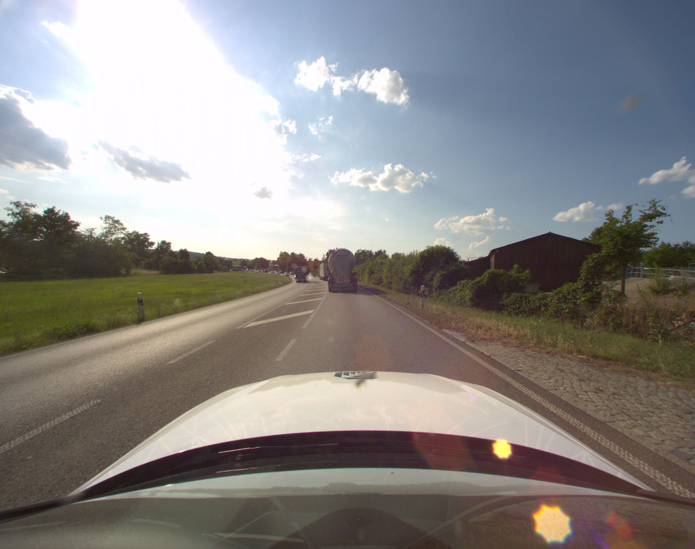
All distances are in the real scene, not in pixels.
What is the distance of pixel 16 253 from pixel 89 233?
14.7 metres

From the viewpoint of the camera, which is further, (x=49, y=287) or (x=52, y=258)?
(x=52, y=258)

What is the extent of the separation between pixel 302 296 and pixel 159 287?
2520 centimetres

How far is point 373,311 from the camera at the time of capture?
1094cm

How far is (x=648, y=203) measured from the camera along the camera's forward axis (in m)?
6.88

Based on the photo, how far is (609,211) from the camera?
6.97 m

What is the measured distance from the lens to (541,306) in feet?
29.6

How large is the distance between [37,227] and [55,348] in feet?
215

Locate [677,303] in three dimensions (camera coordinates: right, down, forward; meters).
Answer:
(7.49, 0.69, 5.98)

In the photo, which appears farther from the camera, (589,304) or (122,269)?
(122,269)

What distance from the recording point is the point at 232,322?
8.60 metres

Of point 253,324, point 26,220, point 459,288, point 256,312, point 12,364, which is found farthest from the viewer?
point 26,220

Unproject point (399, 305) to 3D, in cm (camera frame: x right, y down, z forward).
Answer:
(225, 155, 1233)

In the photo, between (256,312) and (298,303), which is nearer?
(256,312)

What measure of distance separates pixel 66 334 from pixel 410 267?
16.1m

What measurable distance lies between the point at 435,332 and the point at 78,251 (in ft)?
236

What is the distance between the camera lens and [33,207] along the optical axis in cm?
4521

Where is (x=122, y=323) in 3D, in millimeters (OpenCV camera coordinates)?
(-7715, 1669, 8711)

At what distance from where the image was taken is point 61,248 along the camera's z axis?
163 feet

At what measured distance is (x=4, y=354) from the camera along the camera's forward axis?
18.2 feet

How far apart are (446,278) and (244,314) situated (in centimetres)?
1136

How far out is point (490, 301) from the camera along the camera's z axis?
36.3 feet

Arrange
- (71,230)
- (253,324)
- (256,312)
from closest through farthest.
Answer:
1. (253,324)
2. (256,312)
3. (71,230)
